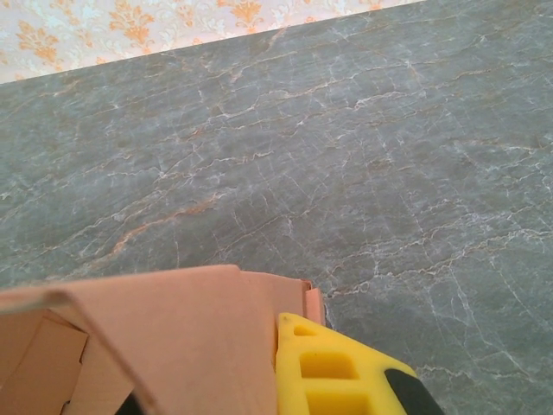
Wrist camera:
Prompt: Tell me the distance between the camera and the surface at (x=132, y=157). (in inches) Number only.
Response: 12.1

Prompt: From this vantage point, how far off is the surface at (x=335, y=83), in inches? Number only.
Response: 11.9

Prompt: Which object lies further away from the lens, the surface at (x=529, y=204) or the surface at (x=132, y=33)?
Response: surface at (x=132, y=33)

